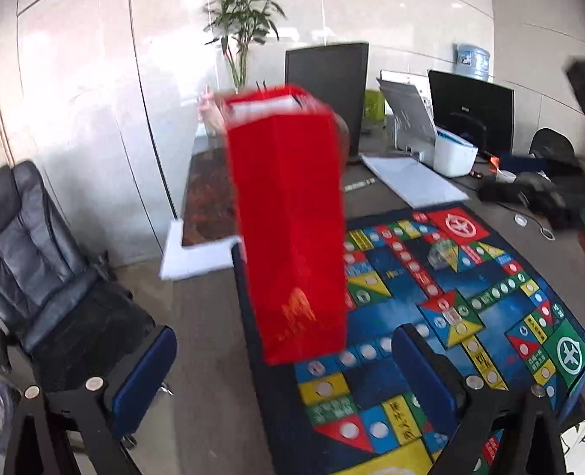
How far does point x=400, y=276 lie from the point of view of this shot, in cm? Just the number.

42.0

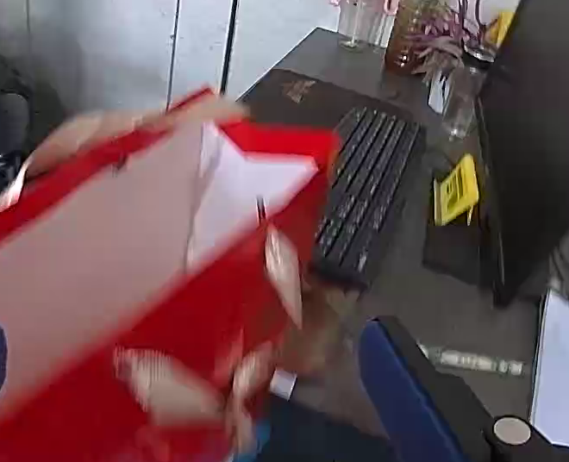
How far does point x=348, y=33 lie from the point of view of this shot, in cm? Just the number.

123.3

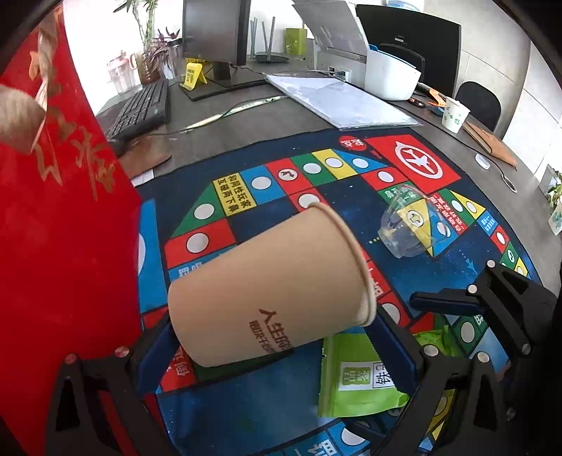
How far does point x=361, y=118 lie from the point of view of this shot, in cm? Just the number.

29.7

